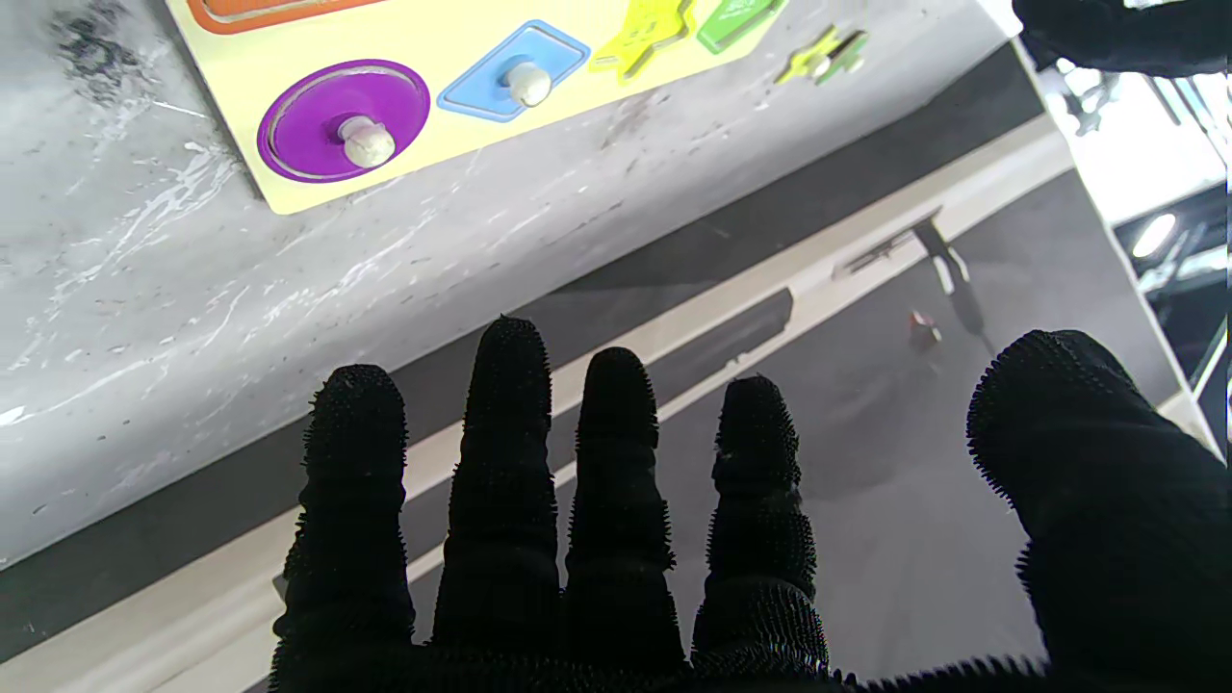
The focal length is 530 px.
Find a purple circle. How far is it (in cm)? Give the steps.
Location: (361, 88)
Edges: (259, 149), (428, 93)
Size in pixels = sqrt((428 - 259)**2 + (149 - 93)**2) = 178 px
Physical size ~ 4.8 cm
Depth = focal length * physical size / size in pixels = 530 * 4.8 / 178 = 14.3 cm
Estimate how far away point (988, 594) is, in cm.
67.9
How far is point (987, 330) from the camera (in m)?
0.76
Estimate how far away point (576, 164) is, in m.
0.28
